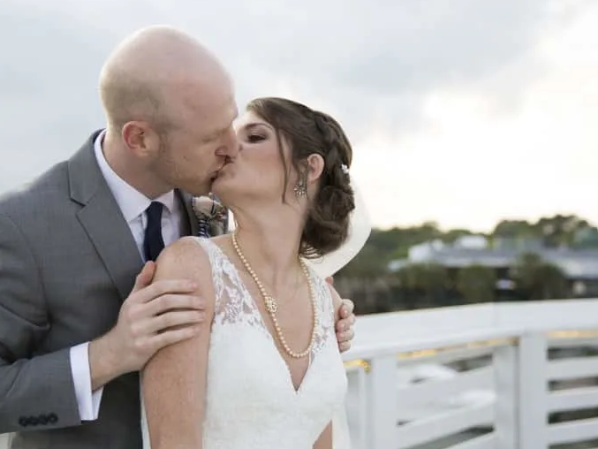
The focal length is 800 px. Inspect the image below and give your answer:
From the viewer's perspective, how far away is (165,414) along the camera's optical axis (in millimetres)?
1354

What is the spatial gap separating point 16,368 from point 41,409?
0.08 metres

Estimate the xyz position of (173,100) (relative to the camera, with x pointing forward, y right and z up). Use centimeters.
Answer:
(132, -21, 21)

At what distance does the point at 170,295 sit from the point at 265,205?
0.34 m

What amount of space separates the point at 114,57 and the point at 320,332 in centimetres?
69

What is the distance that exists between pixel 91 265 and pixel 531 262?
3902cm

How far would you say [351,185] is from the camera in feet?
5.89

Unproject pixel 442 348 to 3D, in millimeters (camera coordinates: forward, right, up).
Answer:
(3169, 561, -484)

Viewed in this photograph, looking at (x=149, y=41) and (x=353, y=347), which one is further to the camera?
(x=353, y=347)

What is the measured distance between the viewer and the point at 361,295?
32.2 metres

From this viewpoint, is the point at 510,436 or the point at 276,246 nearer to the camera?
the point at 276,246

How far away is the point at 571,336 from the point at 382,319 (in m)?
1.23

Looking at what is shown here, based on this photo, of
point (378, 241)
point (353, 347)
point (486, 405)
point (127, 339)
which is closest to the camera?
point (127, 339)

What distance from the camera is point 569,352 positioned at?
36.2 meters

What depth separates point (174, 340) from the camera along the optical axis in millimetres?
1314

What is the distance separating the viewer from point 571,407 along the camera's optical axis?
419 centimetres

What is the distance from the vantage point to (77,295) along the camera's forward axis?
1356 mm

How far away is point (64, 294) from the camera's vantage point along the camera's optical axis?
135 cm

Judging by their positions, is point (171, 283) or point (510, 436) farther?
point (510, 436)

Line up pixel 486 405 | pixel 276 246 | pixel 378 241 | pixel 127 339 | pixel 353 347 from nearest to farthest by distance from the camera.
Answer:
pixel 127 339 → pixel 276 246 → pixel 353 347 → pixel 486 405 → pixel 378 241

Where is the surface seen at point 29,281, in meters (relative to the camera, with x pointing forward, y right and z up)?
(1.30, -0.44, -0.09)

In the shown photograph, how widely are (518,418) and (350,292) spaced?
89.4ft

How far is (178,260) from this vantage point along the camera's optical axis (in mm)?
1410
